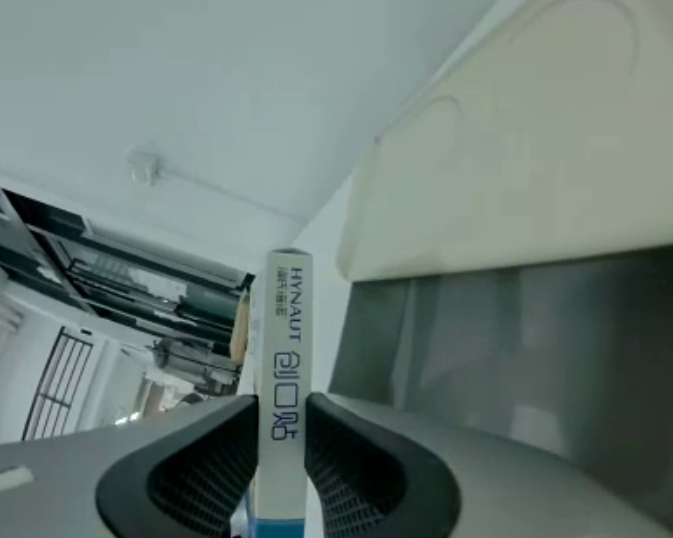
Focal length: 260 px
Depth check: is the surface at column 95, row 91 in front of the package at column 284, row 348 from the camera's point of view?
A. No
B. Yes
Answer: A
distance from camera to the surface at column 193, row 493?
A. 3.1 centimetres
B. 5.7 centimetres
Answer: B
What distance separates the surface at column 121, row 198 from the camera?
A. 68.1 centimetres
B. 137.6 centimetres
C. 277.9 centimetres
Answer: A
Can you tell how far the surface at column 154, row 299 is from the camera?
A. 447.5 centimetres
B. 211.7 centimetres
Answer: B
distance the package at column 284, row 348 and the surface at column 154, row 299
A. 468.3 centimetres
B. 264.7 centimetres
Answer: B
Are the camera and the surface at column 149, row 341 separated by more than 600 centimetres?
A. No
B. Yes
Answer: A
